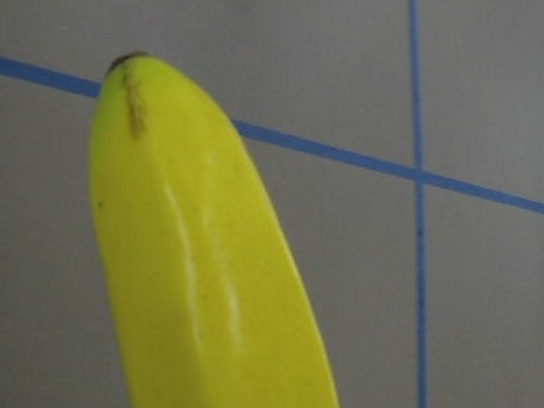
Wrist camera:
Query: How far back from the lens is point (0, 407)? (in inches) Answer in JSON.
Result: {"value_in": 12.7}
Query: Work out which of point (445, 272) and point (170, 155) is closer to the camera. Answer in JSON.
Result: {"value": "point (170, 155)"}
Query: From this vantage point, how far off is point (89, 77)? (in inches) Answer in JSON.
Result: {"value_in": 15.1}
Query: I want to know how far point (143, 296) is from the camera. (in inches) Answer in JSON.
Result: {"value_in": 5.3}
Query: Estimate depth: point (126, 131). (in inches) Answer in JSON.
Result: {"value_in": 5.6}
